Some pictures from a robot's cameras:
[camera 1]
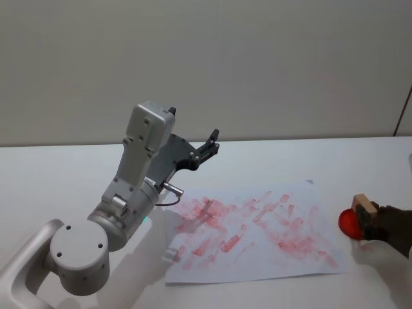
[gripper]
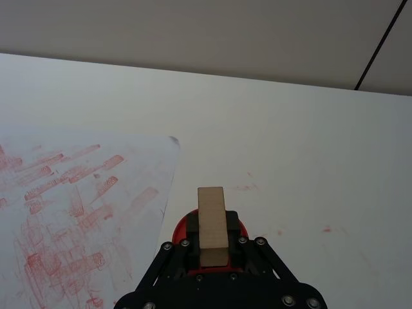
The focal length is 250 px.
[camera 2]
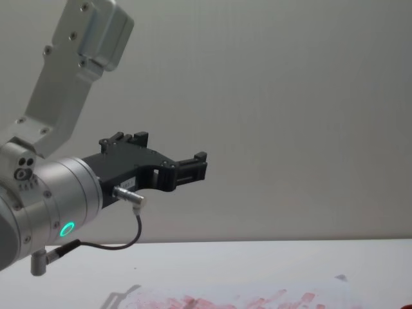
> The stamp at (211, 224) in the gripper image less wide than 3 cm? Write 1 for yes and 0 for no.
1
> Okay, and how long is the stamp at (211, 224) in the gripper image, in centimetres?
4.8 cm
